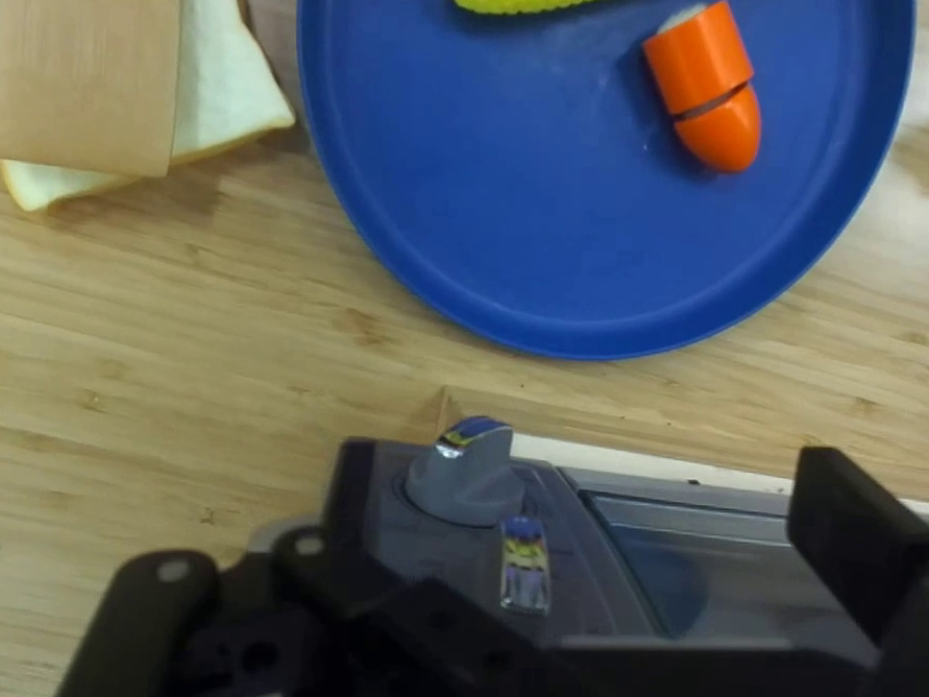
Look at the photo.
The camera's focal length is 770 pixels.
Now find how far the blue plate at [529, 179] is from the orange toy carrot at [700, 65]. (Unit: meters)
0.076
